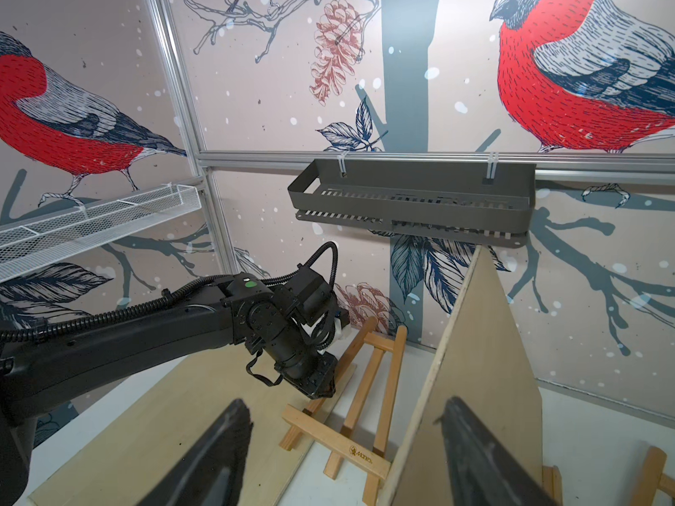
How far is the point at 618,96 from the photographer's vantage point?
38.9 cm

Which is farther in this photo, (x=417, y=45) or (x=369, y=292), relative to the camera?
(x=369, y=292)

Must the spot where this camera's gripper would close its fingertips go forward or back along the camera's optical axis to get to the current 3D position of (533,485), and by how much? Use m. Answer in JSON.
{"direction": "back", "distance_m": 0.035}

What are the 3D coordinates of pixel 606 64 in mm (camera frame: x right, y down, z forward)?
(378, -248, 383)

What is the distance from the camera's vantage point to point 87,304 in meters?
0.657

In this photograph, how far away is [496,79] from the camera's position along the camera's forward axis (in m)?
0.452

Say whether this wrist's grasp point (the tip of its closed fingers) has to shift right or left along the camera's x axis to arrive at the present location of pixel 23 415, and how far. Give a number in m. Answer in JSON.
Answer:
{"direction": "left", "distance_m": 0.257}

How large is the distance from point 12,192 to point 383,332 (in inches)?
32.12

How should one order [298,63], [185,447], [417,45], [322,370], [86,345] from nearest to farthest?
[86,345] < [322,370] < [417,45] < [185,447] < [298,63]

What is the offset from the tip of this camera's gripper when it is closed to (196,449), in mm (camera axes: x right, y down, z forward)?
(-39, -4, -23)

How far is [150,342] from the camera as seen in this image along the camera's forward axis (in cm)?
29.5

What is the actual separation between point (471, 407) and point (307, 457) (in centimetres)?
35.0

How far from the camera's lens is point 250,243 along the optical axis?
895 millimetres

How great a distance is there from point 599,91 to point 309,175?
484mm

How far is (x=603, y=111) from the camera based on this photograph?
40.2 cm

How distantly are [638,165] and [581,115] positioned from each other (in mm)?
103

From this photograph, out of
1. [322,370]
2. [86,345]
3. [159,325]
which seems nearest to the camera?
[86,345]

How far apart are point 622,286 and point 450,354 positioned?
0.445 meters

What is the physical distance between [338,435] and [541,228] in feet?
1.576

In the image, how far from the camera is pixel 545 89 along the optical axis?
42.6 cm

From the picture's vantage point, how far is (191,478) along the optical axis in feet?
0.211

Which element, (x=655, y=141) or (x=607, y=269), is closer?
(x=655, y=141)

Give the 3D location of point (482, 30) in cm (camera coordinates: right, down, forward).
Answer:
(23.0, -32.7, 43.7)

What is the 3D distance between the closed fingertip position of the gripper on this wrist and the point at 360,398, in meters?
0.502

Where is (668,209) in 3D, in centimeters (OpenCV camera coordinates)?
(49.6, -6.0, 40.7)

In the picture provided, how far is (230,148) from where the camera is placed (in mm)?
770

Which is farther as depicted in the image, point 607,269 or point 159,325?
point 607,269
